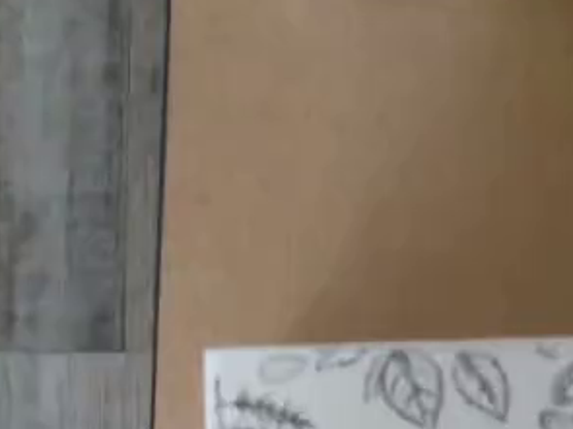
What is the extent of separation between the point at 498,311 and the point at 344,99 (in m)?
0.07

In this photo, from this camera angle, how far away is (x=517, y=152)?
32.5cm

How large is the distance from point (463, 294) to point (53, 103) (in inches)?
6.45

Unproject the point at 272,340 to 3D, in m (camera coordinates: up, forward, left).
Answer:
(-0.034, 0.314, 0.003)

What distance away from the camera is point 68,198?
0.40m

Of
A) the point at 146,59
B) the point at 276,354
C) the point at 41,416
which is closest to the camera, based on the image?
the point at 276,354

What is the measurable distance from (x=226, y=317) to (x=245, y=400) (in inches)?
7.22

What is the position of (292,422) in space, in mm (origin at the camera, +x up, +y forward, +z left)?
(-23, 131, -1)

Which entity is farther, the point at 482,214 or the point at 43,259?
the point at 43,259

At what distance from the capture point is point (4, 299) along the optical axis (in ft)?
1.27

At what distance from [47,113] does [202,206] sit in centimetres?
10.5

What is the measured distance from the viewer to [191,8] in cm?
33.2

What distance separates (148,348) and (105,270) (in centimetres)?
3.0

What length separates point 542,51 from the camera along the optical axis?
13.02 inches

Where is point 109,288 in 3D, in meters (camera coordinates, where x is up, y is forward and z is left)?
(-0.025, 0.391, 0.059)

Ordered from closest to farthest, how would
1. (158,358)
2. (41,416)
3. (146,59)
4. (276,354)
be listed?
(276,354)
(158,358)
(41,416)
(146,59)

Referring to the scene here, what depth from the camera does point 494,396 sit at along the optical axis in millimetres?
131

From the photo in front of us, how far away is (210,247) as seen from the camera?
31.9cm

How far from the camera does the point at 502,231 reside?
1.054ft

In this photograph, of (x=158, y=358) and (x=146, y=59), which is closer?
(x=158, y=358)

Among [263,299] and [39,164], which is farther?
[39,164]

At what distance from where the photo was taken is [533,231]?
0.32 metres

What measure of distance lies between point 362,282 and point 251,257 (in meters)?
0.03
